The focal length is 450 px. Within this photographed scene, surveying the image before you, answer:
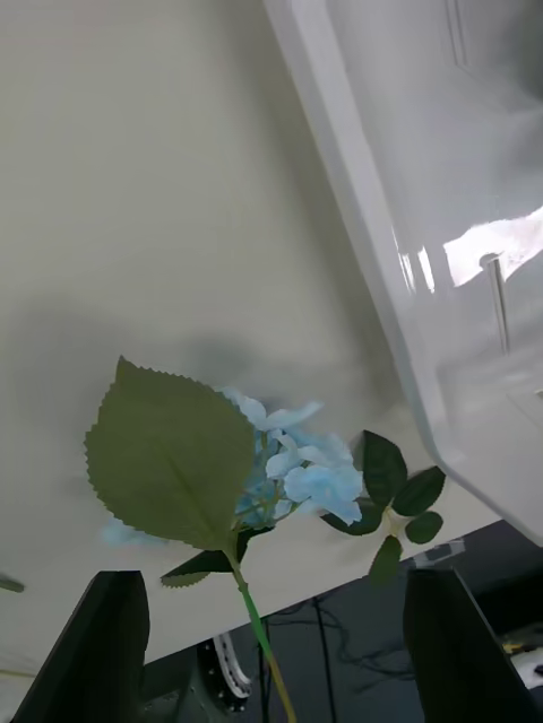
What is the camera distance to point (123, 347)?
0.857ft

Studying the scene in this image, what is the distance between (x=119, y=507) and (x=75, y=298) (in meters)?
0.117

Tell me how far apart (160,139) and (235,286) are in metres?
0.083

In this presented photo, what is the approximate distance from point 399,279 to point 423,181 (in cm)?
5.4

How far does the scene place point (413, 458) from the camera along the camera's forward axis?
0.353 meters

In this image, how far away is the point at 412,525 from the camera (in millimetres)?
393

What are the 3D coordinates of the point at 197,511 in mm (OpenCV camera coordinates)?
(-38, 83, 250)

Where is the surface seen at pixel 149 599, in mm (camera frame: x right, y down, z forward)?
(-107, 219, 408)

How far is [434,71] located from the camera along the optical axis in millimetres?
201

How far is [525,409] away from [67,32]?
33.3 cm

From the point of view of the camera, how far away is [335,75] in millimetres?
171

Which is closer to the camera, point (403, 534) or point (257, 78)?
point (257, 78)

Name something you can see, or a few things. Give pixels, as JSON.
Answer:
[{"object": "bloom", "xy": [287, 475]}]

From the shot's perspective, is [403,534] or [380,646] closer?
[403,534]

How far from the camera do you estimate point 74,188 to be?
0.210 meters

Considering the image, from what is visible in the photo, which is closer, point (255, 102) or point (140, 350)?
point (255, 102)

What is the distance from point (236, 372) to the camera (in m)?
0.282

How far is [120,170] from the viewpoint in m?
0.209
